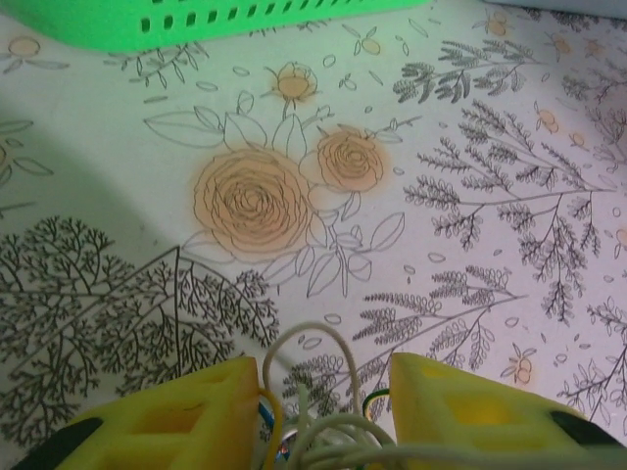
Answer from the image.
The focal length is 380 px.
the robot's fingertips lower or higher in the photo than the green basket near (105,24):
lower
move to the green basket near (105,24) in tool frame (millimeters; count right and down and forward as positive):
-64, -79, 56
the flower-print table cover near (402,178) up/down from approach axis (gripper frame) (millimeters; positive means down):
-27
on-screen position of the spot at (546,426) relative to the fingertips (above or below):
below
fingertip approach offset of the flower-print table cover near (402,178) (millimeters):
75
